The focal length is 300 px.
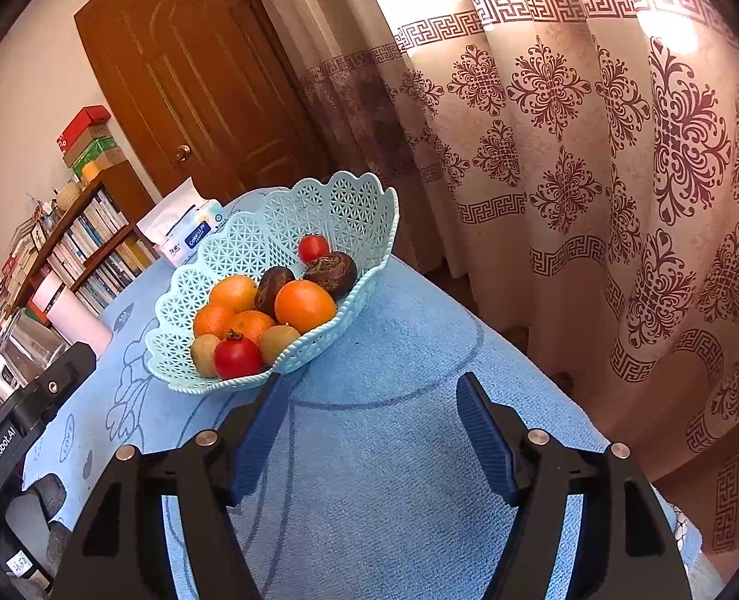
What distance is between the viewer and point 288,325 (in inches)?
6.93

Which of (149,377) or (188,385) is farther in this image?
(149,377)

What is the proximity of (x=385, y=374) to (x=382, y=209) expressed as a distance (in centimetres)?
11.7

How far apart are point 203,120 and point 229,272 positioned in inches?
45.31

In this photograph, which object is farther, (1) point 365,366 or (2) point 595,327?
(2) point 595,327

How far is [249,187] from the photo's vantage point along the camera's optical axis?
1.197 metres

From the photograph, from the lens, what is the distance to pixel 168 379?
0.144 m

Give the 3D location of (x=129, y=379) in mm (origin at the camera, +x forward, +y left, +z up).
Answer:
(258, 277, -92)

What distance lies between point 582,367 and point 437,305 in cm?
58.8

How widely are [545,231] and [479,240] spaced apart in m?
0.266

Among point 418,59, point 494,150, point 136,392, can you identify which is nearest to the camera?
point 136,392

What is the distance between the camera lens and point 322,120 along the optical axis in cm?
88.2

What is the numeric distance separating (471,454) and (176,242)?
47.2 centimetres

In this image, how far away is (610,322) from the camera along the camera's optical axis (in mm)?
357

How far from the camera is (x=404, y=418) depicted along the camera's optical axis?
0.136 m

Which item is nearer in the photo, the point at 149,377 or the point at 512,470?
the point at 512,470

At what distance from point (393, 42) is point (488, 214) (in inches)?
21.10

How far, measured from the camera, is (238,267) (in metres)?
0.276

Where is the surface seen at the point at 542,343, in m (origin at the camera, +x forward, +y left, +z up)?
(0.584, -0.383, -0.095)

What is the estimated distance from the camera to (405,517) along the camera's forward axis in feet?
0.326

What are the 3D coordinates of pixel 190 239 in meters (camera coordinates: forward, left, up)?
(0.411, 0.284, 0.097)

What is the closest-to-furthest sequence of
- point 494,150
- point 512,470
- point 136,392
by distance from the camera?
point 512,470, point 136,392, point 494,150

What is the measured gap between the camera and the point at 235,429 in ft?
0.251
